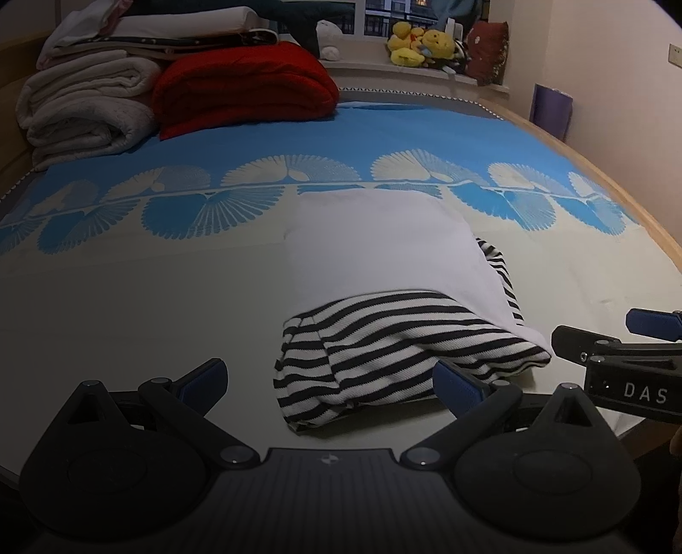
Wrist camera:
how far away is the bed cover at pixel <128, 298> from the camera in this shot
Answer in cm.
36.3 cm from the camera.
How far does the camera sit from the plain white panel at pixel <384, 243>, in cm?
Roughly 31.6 cm from the viewpoint.
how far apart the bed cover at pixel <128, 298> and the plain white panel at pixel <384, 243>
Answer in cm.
Close to 34.0 cm.
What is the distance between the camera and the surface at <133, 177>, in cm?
Around 63.8 cm.
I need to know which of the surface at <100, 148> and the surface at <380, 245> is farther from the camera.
Probably the surface at <100, 148>.
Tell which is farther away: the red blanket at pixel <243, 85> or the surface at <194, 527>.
The red blanket at pixel <243, 85> is the more distant one.
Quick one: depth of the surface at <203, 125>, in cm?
Somewhere near 83.7 cm.
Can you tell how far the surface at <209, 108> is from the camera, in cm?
81.1 cm, roughly.
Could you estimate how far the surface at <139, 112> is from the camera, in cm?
The surface at <139, 112> sits about 74.8 cm away.
